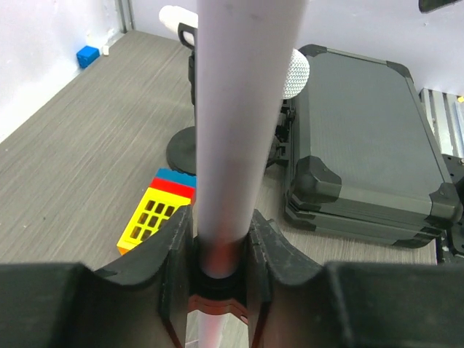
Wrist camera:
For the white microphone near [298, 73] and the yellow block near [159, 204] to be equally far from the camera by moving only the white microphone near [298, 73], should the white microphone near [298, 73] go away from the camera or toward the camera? away from the camera
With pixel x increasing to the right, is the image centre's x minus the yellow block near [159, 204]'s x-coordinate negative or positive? positive
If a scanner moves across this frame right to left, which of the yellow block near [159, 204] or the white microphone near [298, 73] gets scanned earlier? the white microphone
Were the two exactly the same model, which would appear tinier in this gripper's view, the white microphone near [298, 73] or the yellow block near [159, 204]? the yellow block
